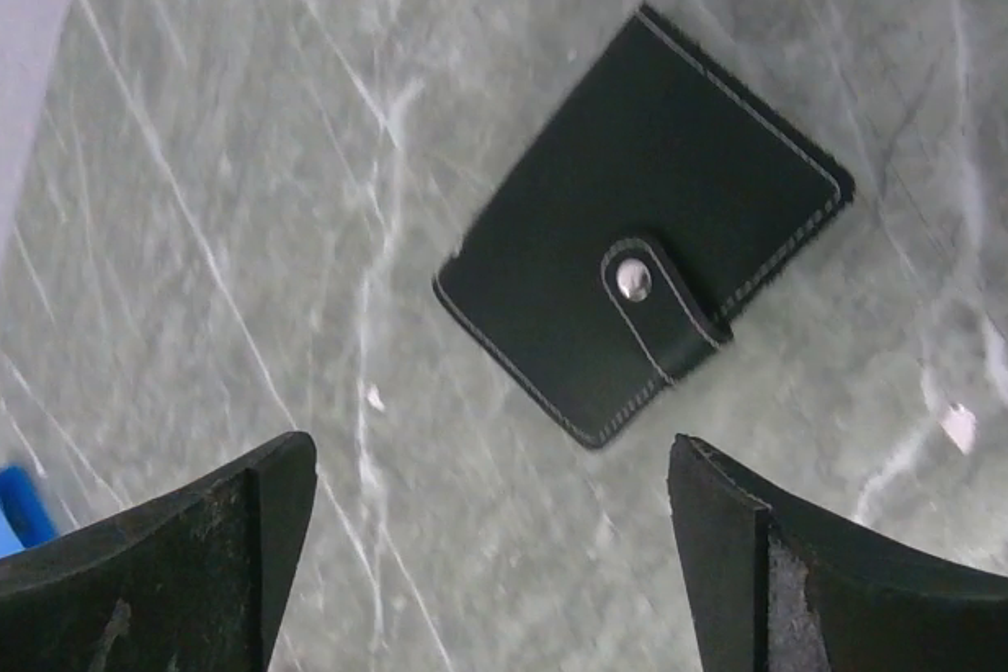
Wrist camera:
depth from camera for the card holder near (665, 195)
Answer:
roughly 186 mm
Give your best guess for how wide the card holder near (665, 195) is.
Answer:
roughly 103 mm
